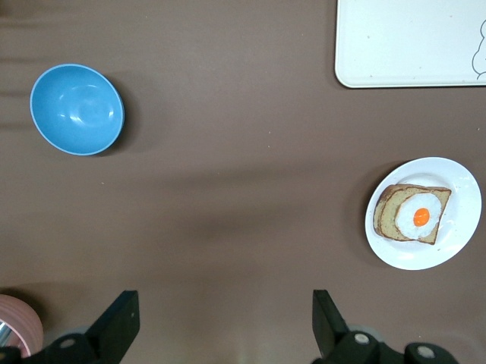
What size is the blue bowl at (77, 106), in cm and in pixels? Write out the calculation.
Real size ≈ 13.2 cm
Edges: (46, 139), (106, 79)
Apparent size = √((106 − 46)² + (139 − 79)²) = 85 px
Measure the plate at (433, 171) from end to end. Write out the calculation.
Real size ≈ 22.5 cm
Edges: (379, 257), (467, 170)
Apparent size = √((467 − 379)² + (257 − 170)²) = 124 px
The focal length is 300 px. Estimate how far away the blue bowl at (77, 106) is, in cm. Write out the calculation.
Depth = focal length × real size / apparent size = 300 × 13.2 / 85 = 46.6 cm
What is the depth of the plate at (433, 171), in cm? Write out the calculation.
Depth = focal length × real size / apparent size = 300 × 22.5 / 124 = 54.4 cm
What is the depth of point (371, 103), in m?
0.518
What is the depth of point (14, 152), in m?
0.501
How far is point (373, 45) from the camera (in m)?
0.492
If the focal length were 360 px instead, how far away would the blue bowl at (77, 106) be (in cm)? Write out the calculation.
Depth = focal length × real size / apparent size = 360 × 13.2 / 85 = 55.9 cm
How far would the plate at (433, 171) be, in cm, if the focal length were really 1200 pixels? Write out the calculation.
Depth = focal length × real size / apparent size = 1200 × 22.5 / 124 = 217.7 cm
